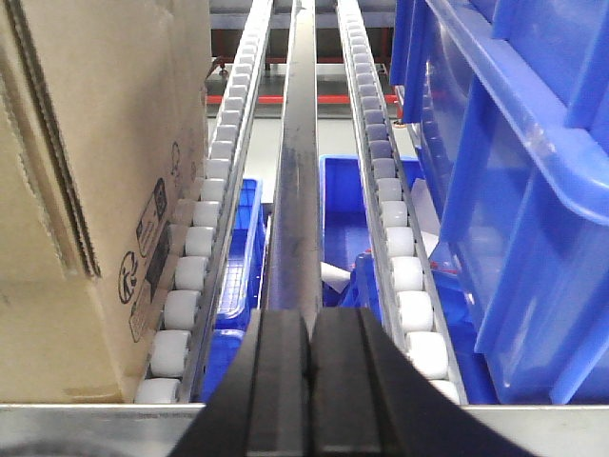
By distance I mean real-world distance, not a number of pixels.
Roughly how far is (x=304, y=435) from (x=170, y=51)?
0.315 metres

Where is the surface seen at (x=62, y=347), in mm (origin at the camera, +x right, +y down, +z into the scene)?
(-115, 64, 226)

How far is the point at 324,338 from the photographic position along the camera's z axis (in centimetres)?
9.6

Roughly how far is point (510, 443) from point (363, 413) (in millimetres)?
21

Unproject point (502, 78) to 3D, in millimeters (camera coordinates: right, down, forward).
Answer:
(95, -64, 224)

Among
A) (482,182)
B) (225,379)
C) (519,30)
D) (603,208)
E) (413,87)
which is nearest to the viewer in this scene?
(225,379)

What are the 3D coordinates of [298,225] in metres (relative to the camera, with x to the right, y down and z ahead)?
(-0.004, 0.009, 0.395)

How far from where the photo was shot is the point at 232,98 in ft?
1.961

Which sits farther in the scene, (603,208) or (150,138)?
(150,138)

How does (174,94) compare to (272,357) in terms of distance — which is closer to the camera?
(272,357)

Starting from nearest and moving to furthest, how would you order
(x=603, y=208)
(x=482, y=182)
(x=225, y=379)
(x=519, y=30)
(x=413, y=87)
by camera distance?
(x=225, y=379) → (x=603, y=208) → (x=519, y=30) → (x=482, y=182) → (x=413, y=87)

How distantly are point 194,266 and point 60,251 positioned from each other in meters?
0.179

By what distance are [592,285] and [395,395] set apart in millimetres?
160

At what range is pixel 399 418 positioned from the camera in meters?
0.068

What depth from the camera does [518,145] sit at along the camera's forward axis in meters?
0.241

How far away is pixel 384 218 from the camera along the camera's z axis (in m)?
0.409

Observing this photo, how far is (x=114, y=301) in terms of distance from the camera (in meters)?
0.225

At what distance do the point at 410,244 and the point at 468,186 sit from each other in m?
0.084

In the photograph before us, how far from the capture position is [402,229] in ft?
1.299

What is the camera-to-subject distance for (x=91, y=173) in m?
0.181

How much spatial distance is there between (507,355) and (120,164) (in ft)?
0.747

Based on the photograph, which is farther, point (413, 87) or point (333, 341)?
point (413, 87)

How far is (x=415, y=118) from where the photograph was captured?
18.82 inches
